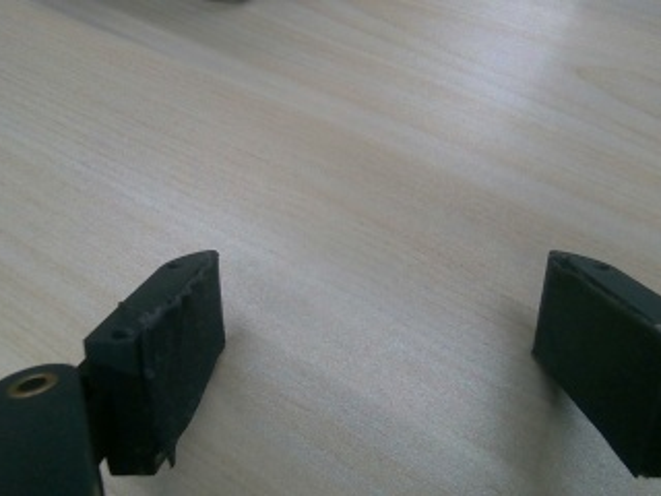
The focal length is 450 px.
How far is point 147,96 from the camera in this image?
14.6 cm

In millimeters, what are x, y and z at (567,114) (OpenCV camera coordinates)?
(75, -42, 140)

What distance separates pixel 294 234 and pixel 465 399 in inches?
2.28

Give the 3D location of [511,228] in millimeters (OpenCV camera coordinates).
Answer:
(48, -5, 119)

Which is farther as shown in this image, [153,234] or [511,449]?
[153,234]

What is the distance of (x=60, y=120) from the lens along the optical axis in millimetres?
141

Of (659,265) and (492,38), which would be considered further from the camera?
(492,38)

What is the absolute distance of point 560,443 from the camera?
93mm

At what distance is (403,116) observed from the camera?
0.459 feet

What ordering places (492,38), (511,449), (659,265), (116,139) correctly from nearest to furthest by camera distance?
(511,449), (659,265), (116,139), (492,38)

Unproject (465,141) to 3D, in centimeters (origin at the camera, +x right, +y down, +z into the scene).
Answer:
(4.1, -3.2, 13.5)

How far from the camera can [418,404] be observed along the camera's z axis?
3.85 inches

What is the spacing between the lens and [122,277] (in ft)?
0.374

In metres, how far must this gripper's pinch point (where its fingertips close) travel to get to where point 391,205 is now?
0.022

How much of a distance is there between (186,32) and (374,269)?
114mm

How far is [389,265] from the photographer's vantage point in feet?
0.376

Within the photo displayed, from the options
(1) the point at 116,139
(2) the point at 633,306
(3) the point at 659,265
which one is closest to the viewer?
(2) the point at 633,306

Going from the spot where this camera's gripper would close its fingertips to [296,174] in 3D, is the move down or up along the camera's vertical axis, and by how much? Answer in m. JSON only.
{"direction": "up", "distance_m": 0.028}

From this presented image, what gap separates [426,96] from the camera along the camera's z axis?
0.473ft

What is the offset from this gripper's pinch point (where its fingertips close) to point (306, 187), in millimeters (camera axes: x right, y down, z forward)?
(-17, -24, 15)

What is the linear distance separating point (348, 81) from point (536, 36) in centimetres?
7.2

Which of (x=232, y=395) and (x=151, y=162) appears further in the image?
(x=151, y=162)

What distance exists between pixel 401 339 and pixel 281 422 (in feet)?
0.107

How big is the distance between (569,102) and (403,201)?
0.068 meters

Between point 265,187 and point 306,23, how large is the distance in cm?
7.4

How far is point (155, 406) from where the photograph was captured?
6.4 centimetres

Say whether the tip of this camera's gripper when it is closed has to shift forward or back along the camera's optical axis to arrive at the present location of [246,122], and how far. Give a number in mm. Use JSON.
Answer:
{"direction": "forward", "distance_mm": 27}
